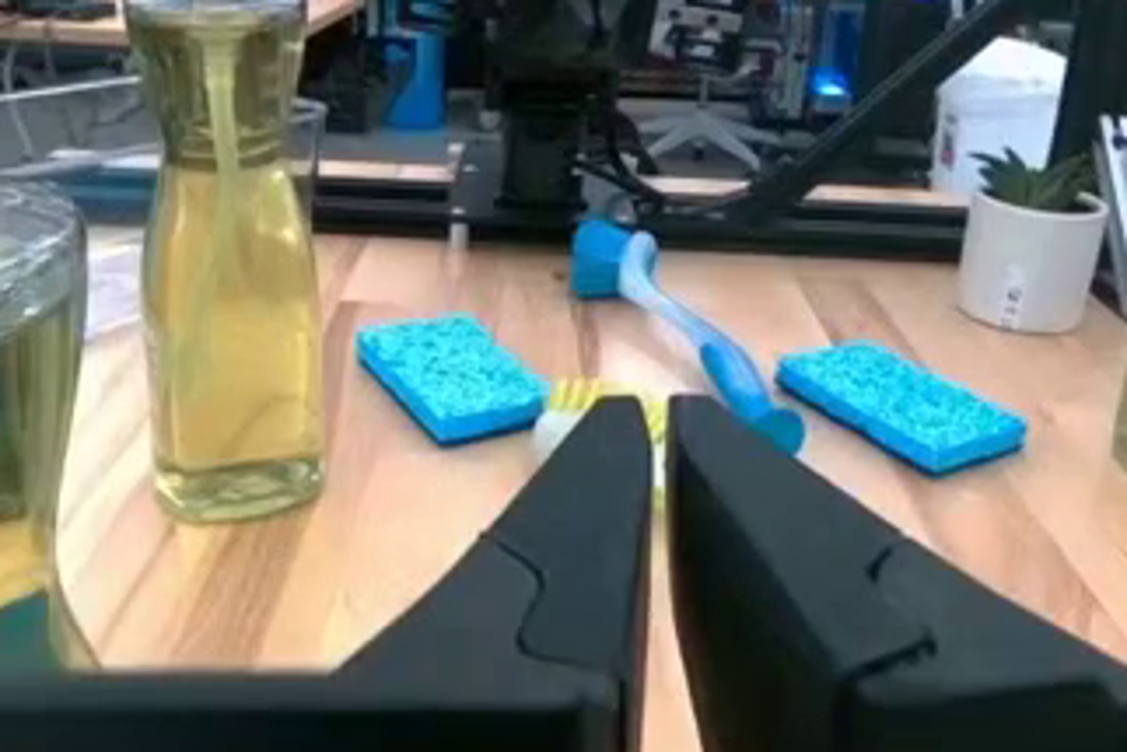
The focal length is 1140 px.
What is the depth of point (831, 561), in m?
0.07
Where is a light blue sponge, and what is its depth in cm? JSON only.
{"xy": [855, 382], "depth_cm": 54.9}
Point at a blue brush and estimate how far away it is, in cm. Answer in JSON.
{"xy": [614, 253], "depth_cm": 67.5}
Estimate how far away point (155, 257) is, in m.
0.41
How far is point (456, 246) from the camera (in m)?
0.74
